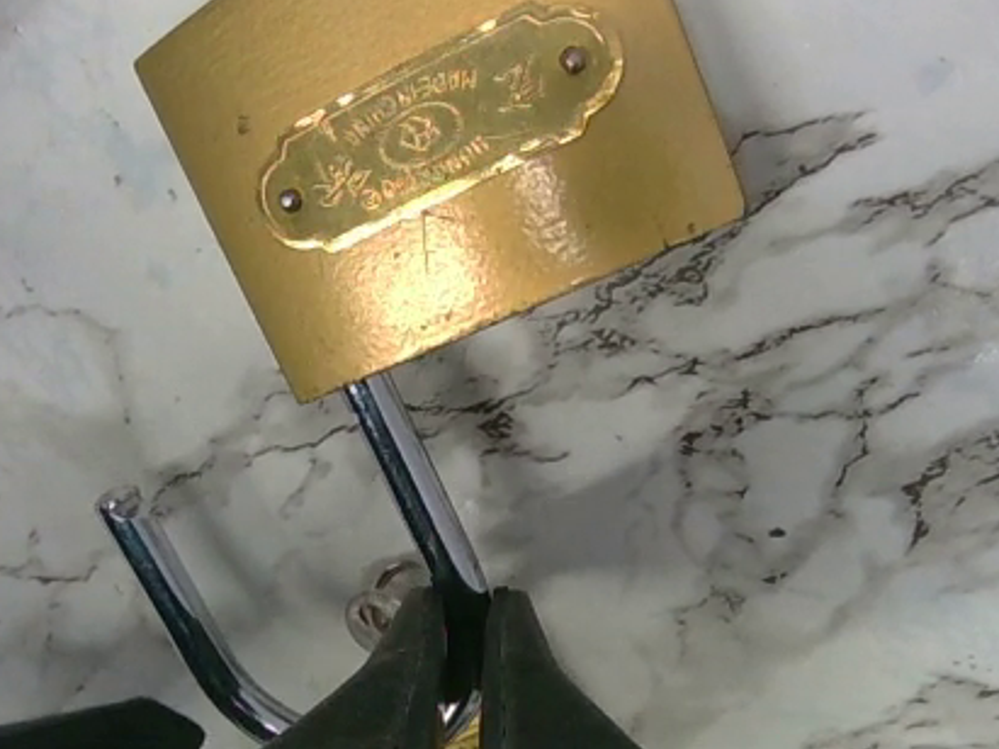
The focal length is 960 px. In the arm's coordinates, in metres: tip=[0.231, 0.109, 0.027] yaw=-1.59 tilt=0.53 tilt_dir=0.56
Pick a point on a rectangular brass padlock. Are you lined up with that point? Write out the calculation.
Rectangular brass padlock: pixel (441, 117)
Where the gripper would land: (506, 565)
Error right in the image ≈ 0.001 m
Error up in the image ≈ 0.073 m
Image right, in the arm's axes = (cos(yaw), sin(yaw)) = (cos(-1.59), sin(-1.59)) = (-0.019, -1.000)
Image up, in the arm's axes = (-sin(yaw), cos(yaw)) = (1.000, -0.019)
Move = error right × image right + error up × image up = 0.001 × (-0.019, -1.000) + 0.073 × (1.000, -0.019) = (0.073, -0.002) m
New position = tip + move = (0.231, 0.109) + (0.073, -0.002) = (0.304, 0.107) m
Length of the move = √(0.073² + (-0.002)²) = 0.073 m
Lined up (within 0.02 m)? 0.073 ≥ 0.02, so no
